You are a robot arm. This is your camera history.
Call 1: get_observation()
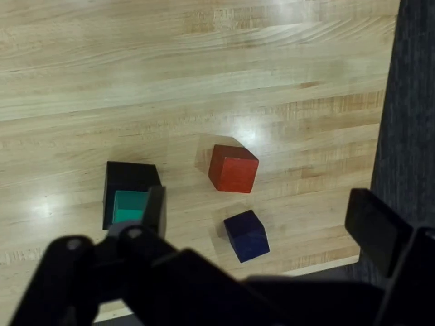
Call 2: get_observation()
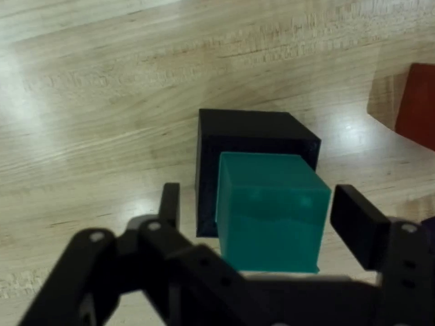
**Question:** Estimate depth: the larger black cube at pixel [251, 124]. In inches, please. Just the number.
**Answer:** 8.2

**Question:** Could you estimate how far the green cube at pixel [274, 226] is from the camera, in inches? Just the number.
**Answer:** 5.7

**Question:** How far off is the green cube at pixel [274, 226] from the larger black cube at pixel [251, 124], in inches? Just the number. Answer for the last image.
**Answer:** 3.2

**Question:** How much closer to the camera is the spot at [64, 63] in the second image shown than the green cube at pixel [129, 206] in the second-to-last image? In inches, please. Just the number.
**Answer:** 5.4

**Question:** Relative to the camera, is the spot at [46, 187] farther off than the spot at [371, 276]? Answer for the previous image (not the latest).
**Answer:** no

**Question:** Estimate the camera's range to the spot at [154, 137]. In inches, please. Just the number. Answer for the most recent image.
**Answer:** 9.9

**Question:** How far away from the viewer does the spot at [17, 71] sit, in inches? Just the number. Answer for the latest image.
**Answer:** 9.0

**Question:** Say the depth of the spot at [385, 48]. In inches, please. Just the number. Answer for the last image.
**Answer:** 9.3

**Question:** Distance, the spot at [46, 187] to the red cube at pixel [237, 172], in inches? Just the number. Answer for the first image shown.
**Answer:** 10.1

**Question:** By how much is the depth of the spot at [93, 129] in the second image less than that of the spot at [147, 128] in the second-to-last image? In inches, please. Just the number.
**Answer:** 7.6

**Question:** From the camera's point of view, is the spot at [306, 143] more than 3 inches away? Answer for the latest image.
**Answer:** yes

